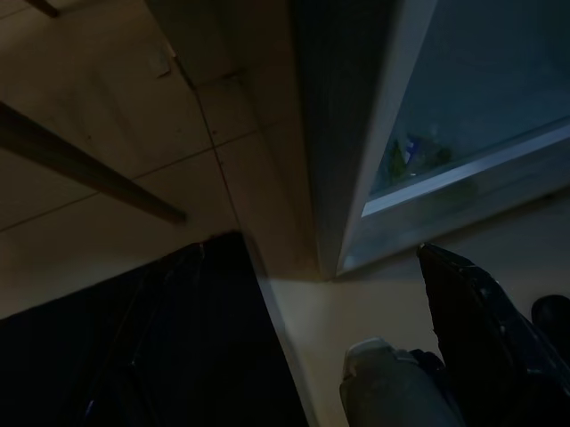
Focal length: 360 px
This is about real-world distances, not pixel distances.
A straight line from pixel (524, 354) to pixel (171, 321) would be 0.072 m long.
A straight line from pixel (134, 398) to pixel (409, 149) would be 0.472 m long.
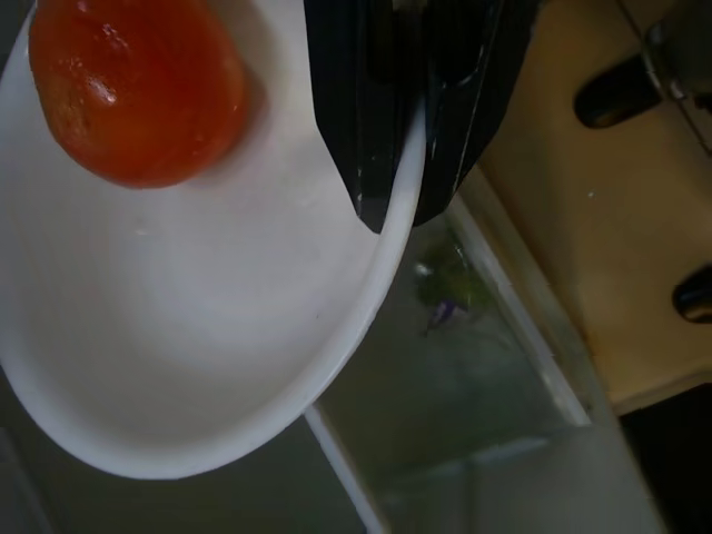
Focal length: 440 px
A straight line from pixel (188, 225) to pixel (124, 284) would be 0.031 m long.
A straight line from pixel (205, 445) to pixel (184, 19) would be 0.106 m long.
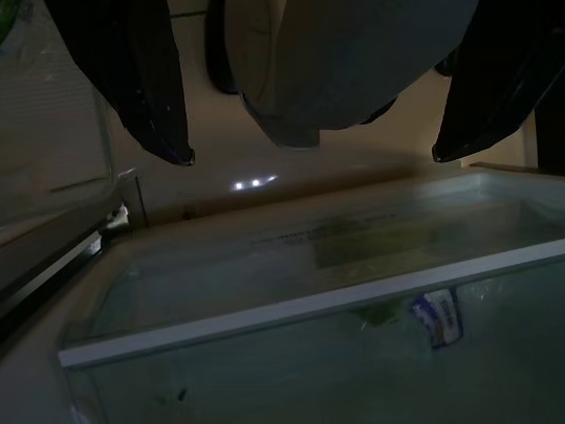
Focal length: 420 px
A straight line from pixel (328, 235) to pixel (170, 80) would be 0.382 m long.
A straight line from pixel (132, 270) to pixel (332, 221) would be 0.232 m long.
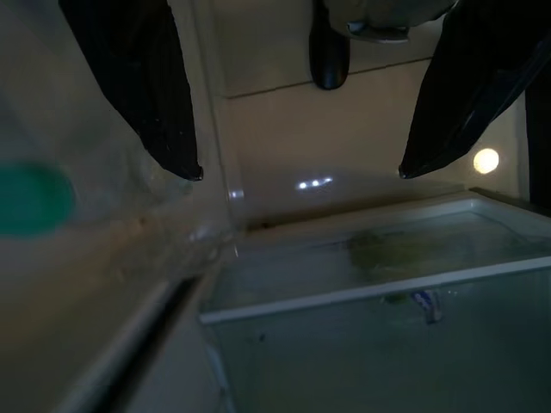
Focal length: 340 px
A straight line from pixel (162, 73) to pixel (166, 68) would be 0.003 m long.
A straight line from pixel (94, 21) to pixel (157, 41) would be 0.013 m long.
